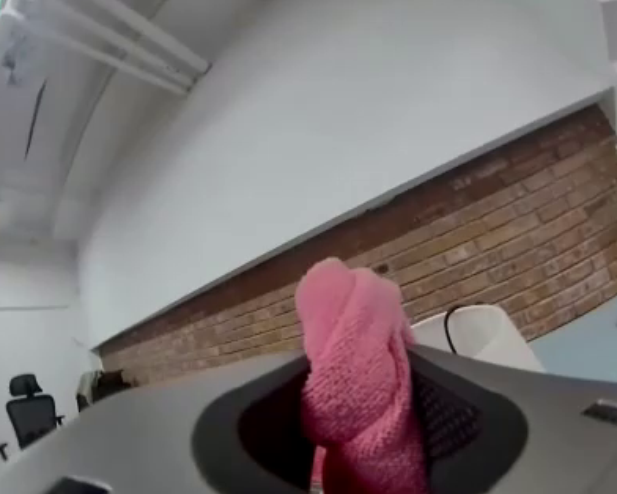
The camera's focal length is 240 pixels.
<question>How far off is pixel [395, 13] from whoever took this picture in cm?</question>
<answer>Depth: 68 cm.</answer>
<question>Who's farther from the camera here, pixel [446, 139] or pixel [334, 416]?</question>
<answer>Pixel [446, 139] is the more distant one.</answer>
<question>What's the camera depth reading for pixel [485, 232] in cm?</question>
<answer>I'd estimate 65 cm.</answer>
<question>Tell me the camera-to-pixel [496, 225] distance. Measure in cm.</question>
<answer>About 63 cm from the camera.</answer>
